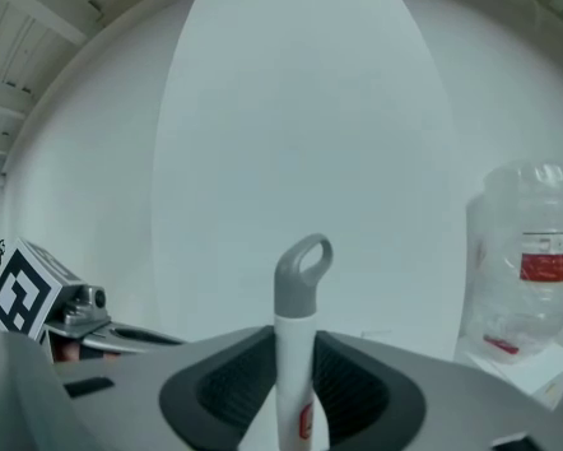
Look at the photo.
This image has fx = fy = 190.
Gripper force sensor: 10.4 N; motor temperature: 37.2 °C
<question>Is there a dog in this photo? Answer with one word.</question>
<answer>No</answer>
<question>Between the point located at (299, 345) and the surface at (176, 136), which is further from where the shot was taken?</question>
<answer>Probably the surface at (176, 136).</answer>
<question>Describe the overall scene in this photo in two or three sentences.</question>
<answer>A gripper's dark jaws are at the bottom of the view, around an upright handle that ends in a loop. Behind it is a large pale wall or panel, with a clear plastic container on the right. On the left, part of another device with a black-and-white square pattern is visible.</answer>
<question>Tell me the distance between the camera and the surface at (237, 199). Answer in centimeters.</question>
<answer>About 28.9 centimeters from the camera.</answer>
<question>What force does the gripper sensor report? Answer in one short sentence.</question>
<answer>The gripper force sensor reports 10.4 N.</answer>
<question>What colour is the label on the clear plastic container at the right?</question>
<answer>The label is mostly red, with some white.</answer>
